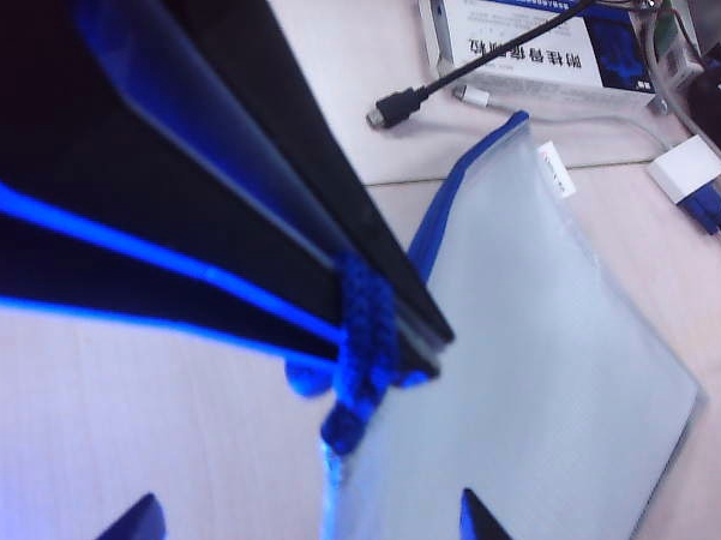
If the image were rotated by two quarter turns, would the printed box at <518, 53> sit on the right or left?
Options: right | left
left

If the camera rolled a half turn around its lens axis, which side of the image would the printed box at <518, 53> be on, left or right?
Options: left | right
left

Treating the image as a 2D array with row 0 at the bottom, is the zipper at <442, 207> in a lower-numbered row than the USB plug at <391, 111>?
Options: no | yes
yes

